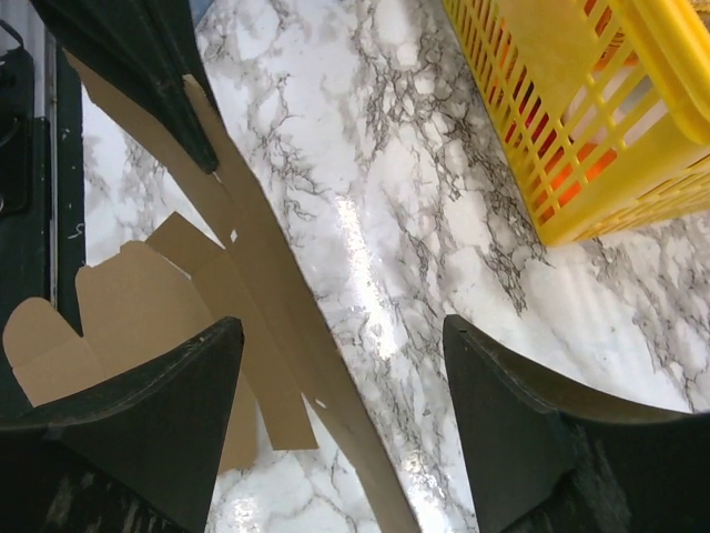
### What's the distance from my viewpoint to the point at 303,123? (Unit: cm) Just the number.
44.6

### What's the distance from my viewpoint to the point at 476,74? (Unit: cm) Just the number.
43.9

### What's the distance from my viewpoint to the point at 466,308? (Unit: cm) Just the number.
38.5

